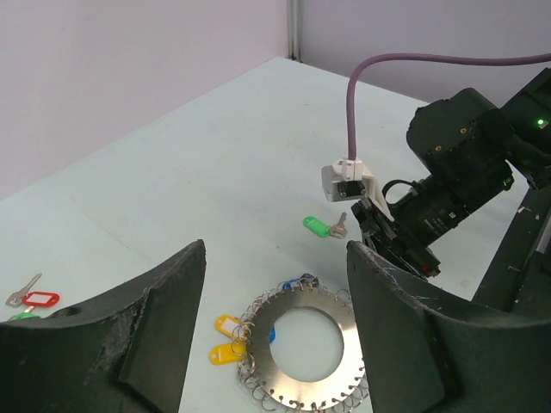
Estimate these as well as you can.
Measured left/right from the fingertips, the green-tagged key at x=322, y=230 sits 0.069m right.
